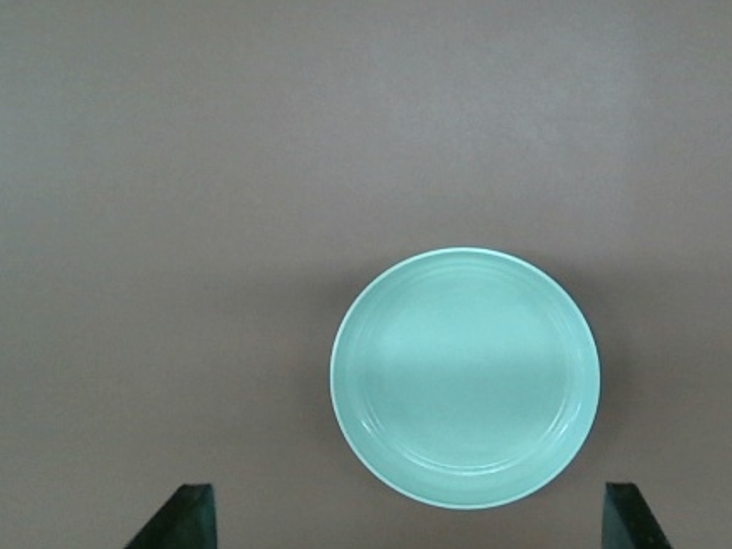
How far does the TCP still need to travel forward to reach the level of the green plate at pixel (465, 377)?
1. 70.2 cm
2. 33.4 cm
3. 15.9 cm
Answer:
2
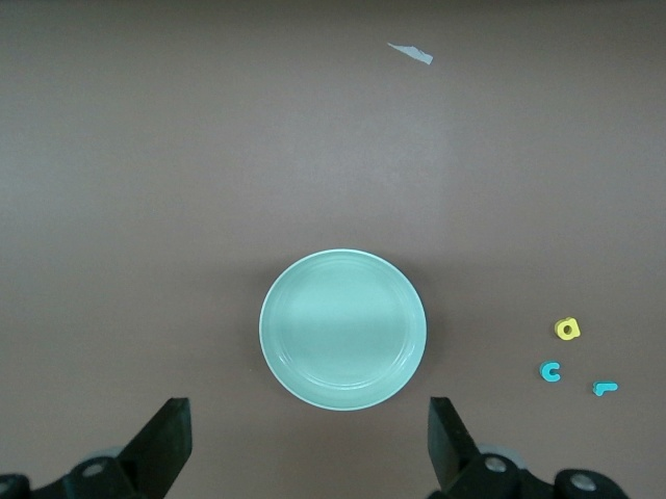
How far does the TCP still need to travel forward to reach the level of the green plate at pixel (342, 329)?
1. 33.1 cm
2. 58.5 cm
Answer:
1
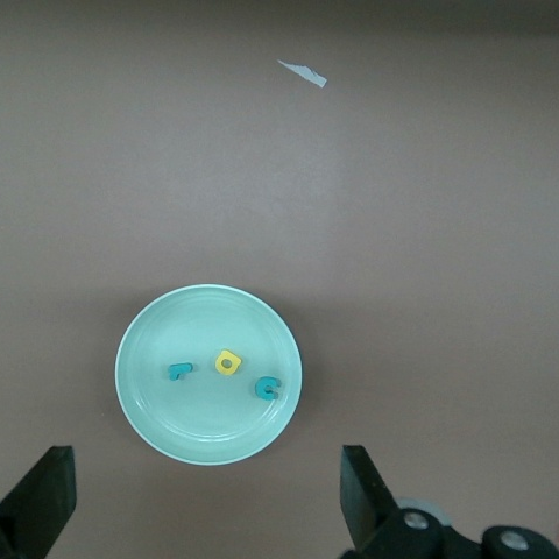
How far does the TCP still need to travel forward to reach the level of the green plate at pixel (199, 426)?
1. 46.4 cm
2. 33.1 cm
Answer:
2
